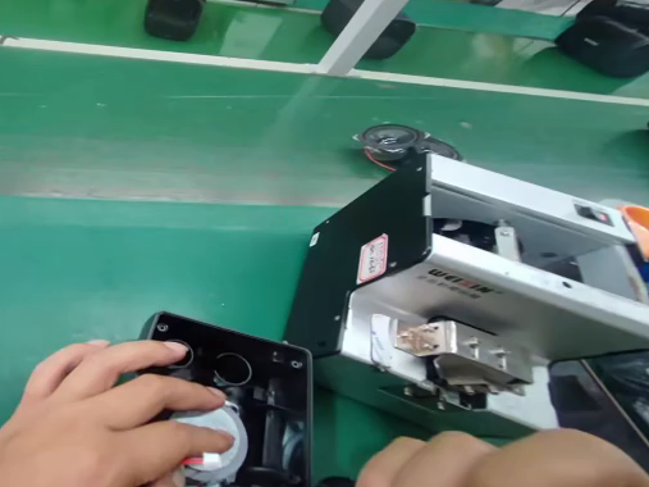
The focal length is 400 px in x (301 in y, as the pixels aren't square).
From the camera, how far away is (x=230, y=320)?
0.332m

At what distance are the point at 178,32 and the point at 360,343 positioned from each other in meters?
0.708

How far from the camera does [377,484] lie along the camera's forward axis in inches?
6.87

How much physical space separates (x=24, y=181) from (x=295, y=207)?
282 millimetres

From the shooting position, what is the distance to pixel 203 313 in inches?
12.77

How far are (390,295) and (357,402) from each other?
0.353 ft

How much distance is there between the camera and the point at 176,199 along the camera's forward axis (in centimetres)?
39.1

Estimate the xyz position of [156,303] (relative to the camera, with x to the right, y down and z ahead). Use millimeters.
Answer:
(-120, 66, 308)

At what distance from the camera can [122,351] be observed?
0.619 ft

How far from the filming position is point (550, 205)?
0.347 meters

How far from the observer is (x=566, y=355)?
33.4cm

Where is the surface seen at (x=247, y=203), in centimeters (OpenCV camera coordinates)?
(-7.0, -5.4, 43.4)

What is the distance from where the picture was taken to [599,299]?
0.972 ft

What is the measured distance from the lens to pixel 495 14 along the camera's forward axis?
2.007 metres

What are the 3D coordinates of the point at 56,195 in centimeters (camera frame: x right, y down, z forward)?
(-22.9, -5.6, 31.8)

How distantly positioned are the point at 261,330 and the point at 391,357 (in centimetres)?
9.5

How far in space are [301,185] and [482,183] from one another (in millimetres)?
201
